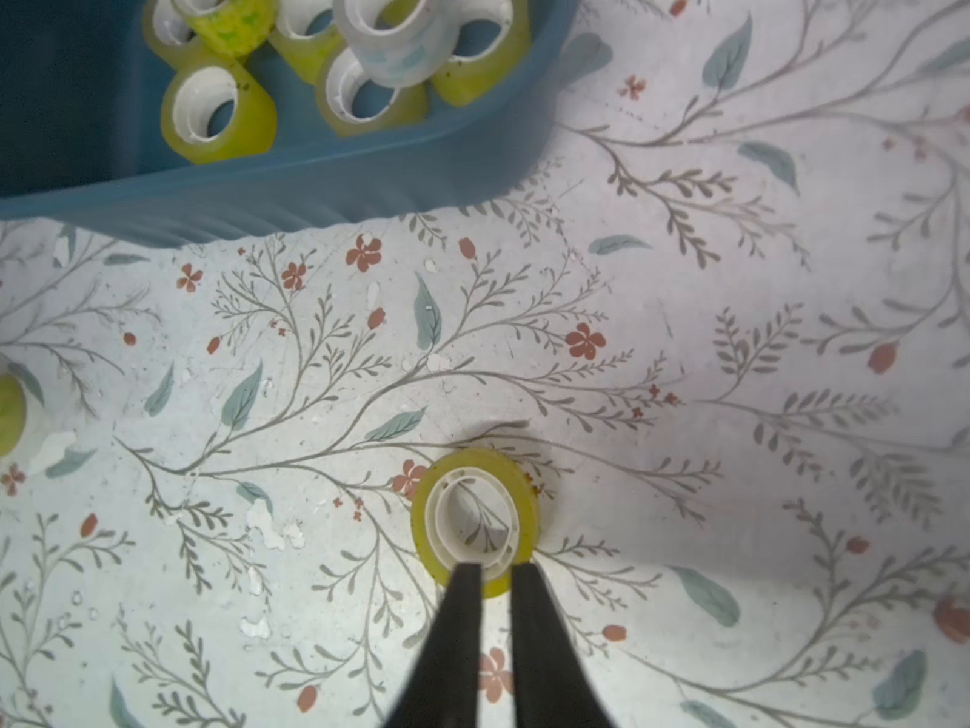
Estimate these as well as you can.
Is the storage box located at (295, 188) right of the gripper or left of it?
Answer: Left.
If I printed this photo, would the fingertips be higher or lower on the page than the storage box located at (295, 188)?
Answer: Lower.
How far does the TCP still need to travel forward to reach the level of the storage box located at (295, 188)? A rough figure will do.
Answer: Roughly 8 cm.
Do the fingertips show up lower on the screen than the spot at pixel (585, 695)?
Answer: No.
